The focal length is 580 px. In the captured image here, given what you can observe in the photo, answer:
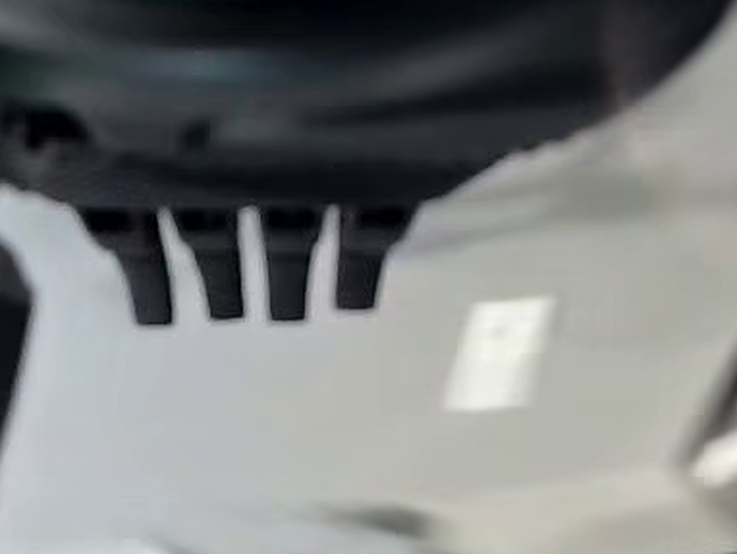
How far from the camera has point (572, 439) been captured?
83.2 cm

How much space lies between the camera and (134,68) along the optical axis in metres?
0.05

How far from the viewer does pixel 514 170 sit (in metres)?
0.61

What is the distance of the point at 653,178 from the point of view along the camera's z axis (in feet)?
2.17

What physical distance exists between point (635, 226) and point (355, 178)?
2.210 ft

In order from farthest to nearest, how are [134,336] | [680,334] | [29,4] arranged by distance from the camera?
1. [680,334]
2. [134,336]
3. [29,4]

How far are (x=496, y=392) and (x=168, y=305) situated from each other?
2.200 ft

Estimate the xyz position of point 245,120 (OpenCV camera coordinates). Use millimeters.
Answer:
(-12, -15, 58)

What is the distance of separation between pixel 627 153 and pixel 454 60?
0.64 metres

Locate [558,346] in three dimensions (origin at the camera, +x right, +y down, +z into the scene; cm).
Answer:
(22.3, 8.6, 74.1)

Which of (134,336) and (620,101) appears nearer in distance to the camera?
(620,101)

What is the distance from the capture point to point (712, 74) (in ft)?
2.05

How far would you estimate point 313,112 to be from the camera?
0.189 ft

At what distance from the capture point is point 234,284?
0.423 ft

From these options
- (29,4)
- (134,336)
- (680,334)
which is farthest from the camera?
(680,334)

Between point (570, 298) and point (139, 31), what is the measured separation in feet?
2.31

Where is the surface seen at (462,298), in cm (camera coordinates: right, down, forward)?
(9.9, 2.5, 66.6)

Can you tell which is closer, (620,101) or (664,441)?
(620,101)

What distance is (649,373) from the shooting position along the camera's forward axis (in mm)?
803

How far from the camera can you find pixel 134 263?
11.1 centimetres

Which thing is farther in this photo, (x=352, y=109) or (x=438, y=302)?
(x=438, y=302)

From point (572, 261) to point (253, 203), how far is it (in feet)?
2.13
